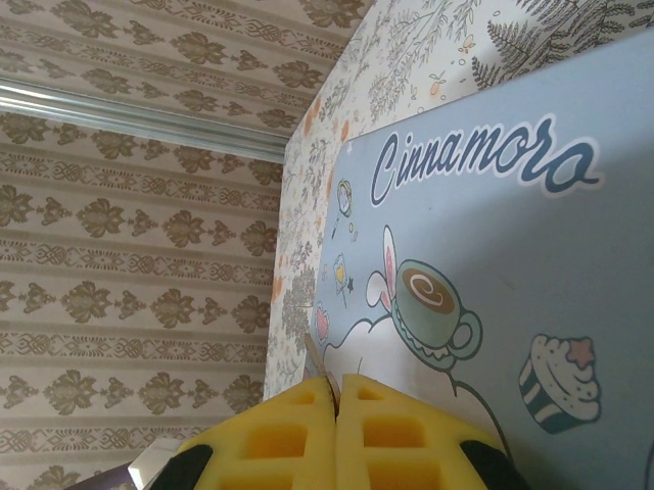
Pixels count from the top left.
Prompt: Which one is closer to the lens, the tin @ (572, 266) or pixel (209, 359), in this image?
Response: The tin @ (572, 266).

Prompt: Pixel (62, 282) is how far from the camera?
Response: 64.3 centimeters.

Prompt: From pixel (239, 114), how far is pixel (524, 158)?
Response: 68.6 centimeters.

Prompt: What's the depth to pixel (31, 443)?
Response: 60.0 centimeters.

Prompt: Estimate depth: pixel (556, 167).
Response: 7.0 centimeters.

Prompt: the camera and pixel (524, 158) less than 5 centimeters apart?
Response: No.

Prompt: At what distance from the camera does pixel (188, 320) appear?
Response: 69.6 centimeters.

Prompt: How far from the camera would you say pixel (239, 114) is?
Response: 69.9 centimeters.

